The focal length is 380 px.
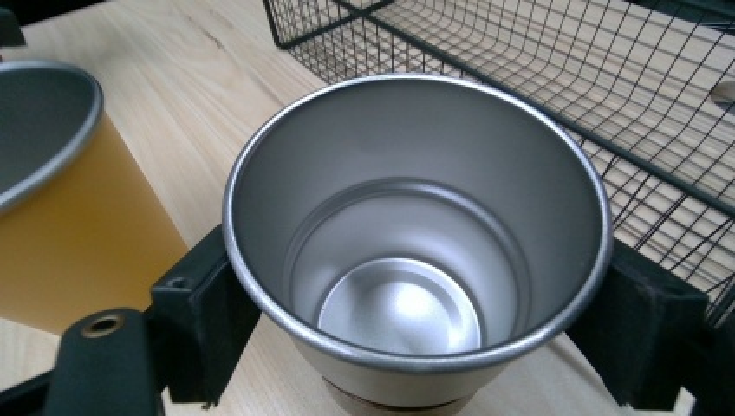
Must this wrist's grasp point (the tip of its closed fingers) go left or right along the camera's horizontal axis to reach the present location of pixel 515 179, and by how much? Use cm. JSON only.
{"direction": "right", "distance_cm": 2.7}

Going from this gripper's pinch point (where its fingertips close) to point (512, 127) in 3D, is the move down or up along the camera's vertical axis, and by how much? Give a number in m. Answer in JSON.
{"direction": "up", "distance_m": 0.025}

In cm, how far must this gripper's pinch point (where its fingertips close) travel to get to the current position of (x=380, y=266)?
1.5

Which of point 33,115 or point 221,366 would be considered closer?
point 221,366

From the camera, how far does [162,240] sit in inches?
6.32

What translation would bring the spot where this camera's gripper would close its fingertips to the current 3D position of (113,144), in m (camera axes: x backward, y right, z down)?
(-0.015, -0.095, -0.028)

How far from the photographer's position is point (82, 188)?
0.373 ft

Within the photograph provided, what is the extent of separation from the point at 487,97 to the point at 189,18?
426mm

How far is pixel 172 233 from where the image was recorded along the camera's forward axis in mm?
173

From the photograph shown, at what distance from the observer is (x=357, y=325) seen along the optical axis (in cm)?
10.9

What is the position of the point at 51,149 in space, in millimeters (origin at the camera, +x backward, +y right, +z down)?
(-159, -135, -25)

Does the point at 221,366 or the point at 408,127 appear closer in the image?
the point at 221,366

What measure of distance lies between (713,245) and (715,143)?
0.293 ft

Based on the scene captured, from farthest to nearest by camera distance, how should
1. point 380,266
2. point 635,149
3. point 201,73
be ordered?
point 201,73 > point 635,149 > point 380,266

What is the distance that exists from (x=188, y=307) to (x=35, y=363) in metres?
0.190

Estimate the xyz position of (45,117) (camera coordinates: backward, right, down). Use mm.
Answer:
(-150, -129, -37)

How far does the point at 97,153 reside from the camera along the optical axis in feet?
0.385

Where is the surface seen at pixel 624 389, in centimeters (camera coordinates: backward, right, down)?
(-6.8, 4.7, 3.3)

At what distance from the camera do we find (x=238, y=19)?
395mm

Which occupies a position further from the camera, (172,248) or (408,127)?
(172,248)

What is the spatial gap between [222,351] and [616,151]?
144 mm

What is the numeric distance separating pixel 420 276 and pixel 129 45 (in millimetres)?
406

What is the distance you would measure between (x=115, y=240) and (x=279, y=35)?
291mm

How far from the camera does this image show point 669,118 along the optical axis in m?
0.257

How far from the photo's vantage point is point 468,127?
0.297 ft

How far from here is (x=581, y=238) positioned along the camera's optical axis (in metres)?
0.072

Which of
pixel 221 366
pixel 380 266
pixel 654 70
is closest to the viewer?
pixel 221 366
